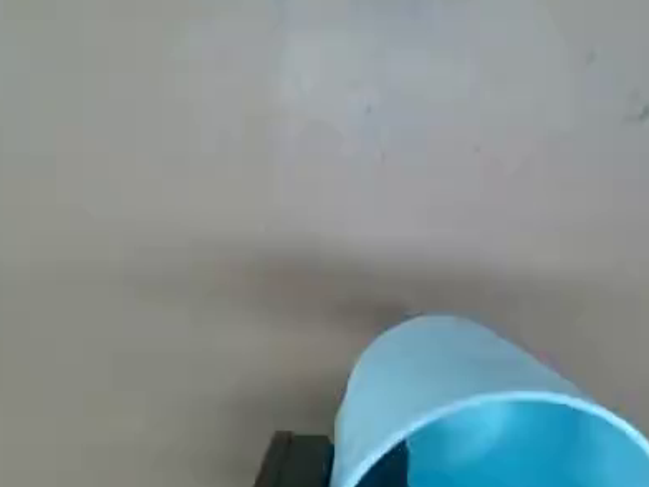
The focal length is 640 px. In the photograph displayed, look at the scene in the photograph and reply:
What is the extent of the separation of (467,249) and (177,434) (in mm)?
179

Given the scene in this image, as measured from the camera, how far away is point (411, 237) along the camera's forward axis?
1.042 feet

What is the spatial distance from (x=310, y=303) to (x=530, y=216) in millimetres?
119

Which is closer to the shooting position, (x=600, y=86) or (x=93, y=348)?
(x=600, y=86)

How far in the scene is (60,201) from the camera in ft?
1.091

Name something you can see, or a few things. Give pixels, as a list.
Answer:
- blue cup (507, 464)

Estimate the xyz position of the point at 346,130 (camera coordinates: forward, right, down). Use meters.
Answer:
(0.315, 0.011, -0.055)

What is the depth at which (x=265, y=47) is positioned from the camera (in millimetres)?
315

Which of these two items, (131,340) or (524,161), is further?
(131,340)

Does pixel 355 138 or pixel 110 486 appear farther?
pixel 110 486

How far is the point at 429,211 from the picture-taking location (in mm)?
315

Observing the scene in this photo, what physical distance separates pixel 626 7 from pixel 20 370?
354 mm

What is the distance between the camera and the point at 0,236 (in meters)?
0.338

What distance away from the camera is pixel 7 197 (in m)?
0.335

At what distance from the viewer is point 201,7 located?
1.038 feet

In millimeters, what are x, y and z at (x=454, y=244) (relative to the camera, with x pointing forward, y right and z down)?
(316, 65, 0)

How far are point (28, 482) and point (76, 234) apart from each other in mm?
138

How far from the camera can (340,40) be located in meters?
0.312
